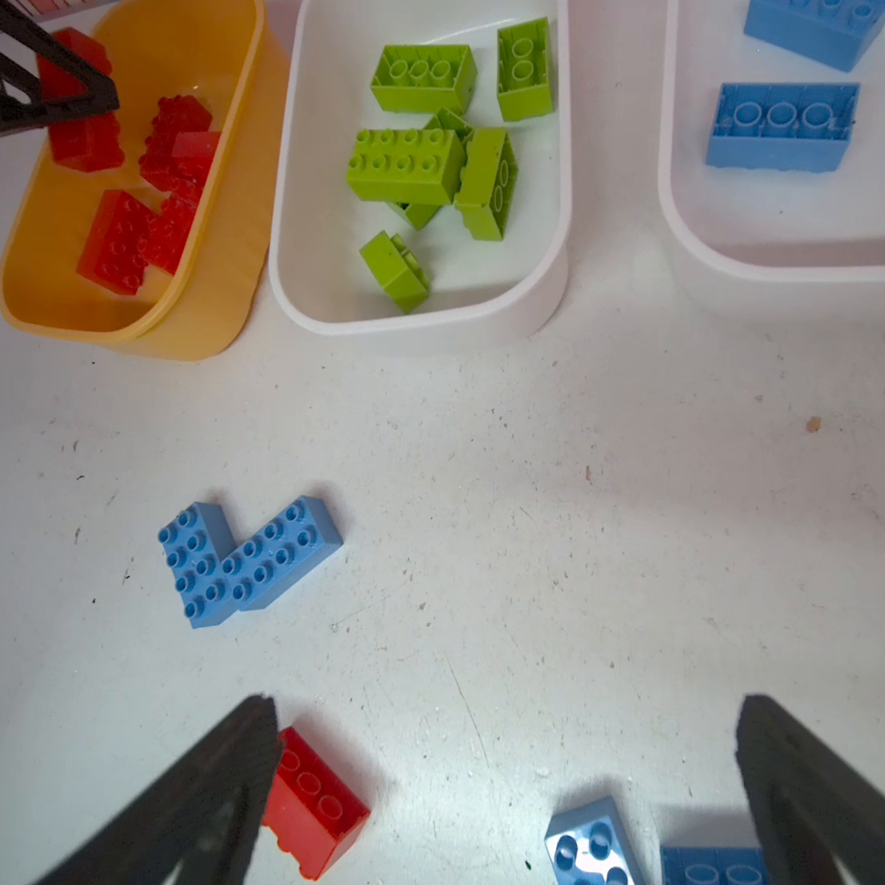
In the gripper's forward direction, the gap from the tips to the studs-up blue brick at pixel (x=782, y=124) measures 23.6 cm.
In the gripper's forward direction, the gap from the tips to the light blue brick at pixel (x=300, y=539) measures 16.4 cm.
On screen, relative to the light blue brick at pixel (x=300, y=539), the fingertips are lower.
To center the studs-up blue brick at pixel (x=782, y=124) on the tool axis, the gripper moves 14.9 cm to the right and 10.8 cm up.
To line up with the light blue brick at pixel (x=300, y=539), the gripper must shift left.
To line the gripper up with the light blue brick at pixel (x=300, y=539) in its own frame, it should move 11.0 cm to the left and 8.4 cm down.
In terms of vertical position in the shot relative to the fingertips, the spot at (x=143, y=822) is further down.
